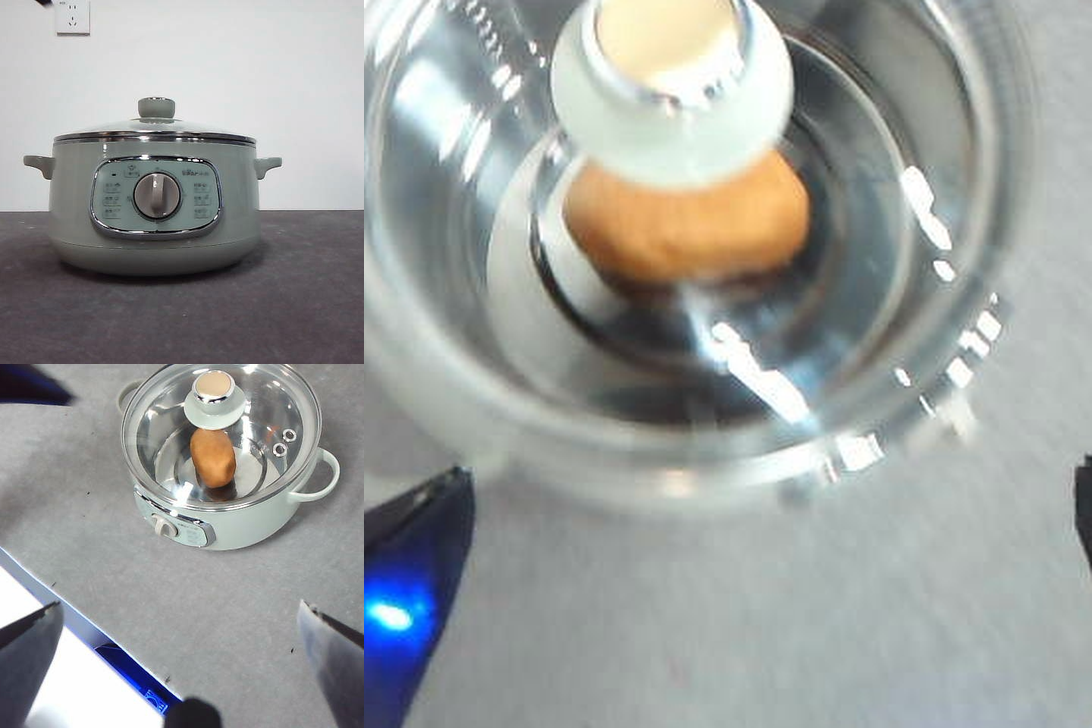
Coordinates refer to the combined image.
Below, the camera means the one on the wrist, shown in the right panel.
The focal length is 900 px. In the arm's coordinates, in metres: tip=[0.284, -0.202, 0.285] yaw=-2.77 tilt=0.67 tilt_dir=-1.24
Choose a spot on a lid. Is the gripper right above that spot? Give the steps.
Lid: at (922, 131)
Going straight down, the gripper lands at: (758, 562)
Offset right in the image ~ 0.064 m
Offset up in the image ~ 0.163 m
Image right, in the arm's axes = (cos(yaw), sin(yaw)) = (cos(-2.77), sin(-2.77)) = (-0.932, -0.363)
Image up, in the arm's axes = (-sin(yaw), cos(yaw)) = (0.363, -0.932)
Move = offset right * image right + offset up * image up = 0.064 * (-0.932, -0.363) + 0.163 * (0.363, -0.932) = (0.000, -0.175) m
Target = tip + move = (0.284, -0.202) + (0.000, -0.175) = (0.284, -0.377) m
Length of the move = sqrt(0.000**2 + (-0.175)**2) = 0.175 m
Lined up (within 0.02 m)? 0.175 >= 0.02, so no
